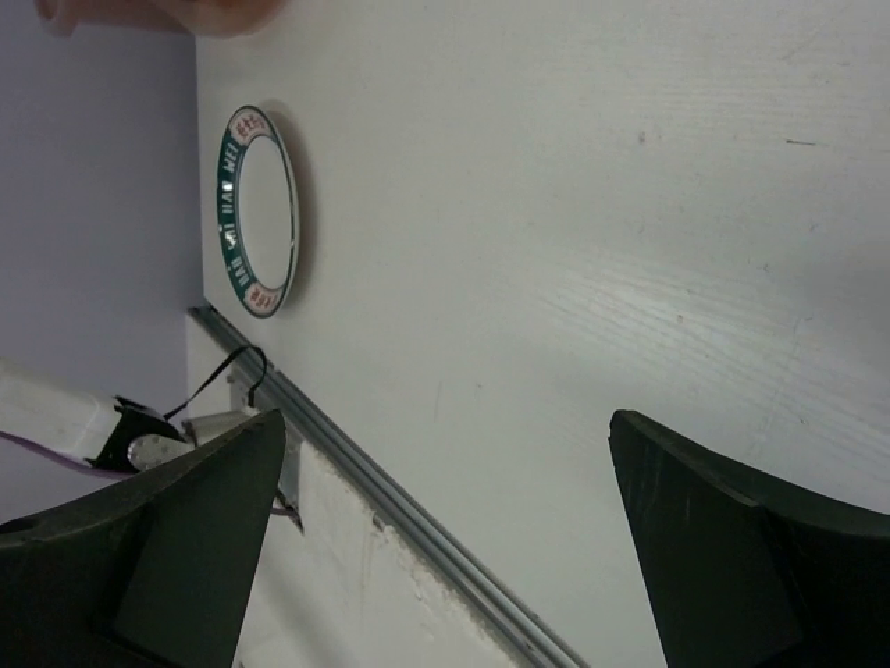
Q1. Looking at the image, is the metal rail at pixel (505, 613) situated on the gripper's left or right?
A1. right

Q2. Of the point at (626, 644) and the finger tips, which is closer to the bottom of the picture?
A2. the point at (626, 644)

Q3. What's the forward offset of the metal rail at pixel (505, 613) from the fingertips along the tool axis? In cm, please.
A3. about 1.6 cm

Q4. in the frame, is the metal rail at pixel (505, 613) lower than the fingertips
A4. yes

